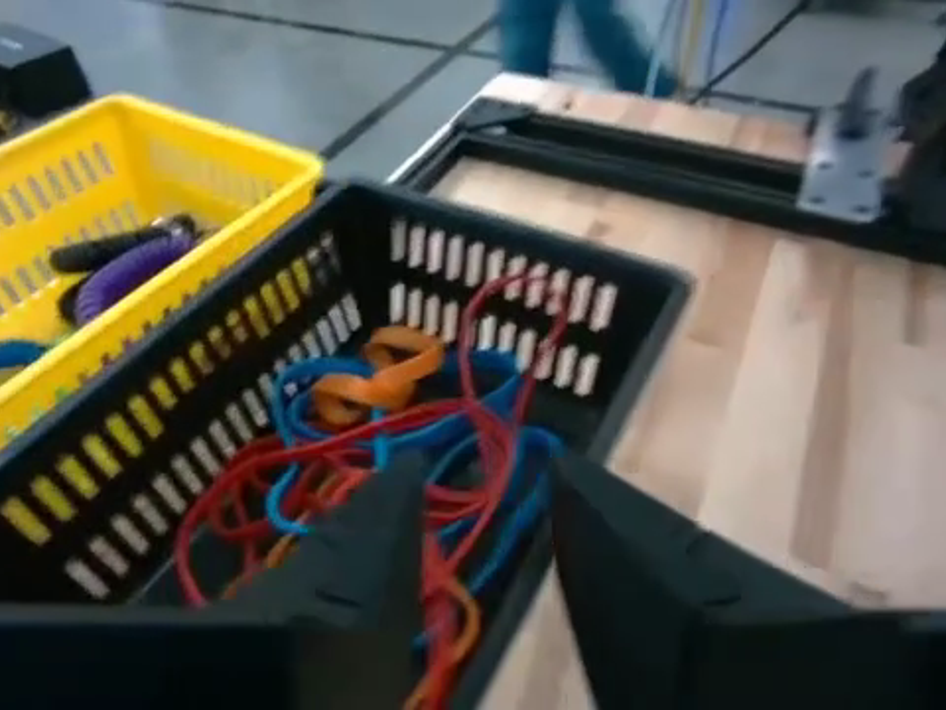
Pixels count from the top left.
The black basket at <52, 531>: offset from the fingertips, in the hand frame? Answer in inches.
left 3.9 / down 1.3 / forward 1.1
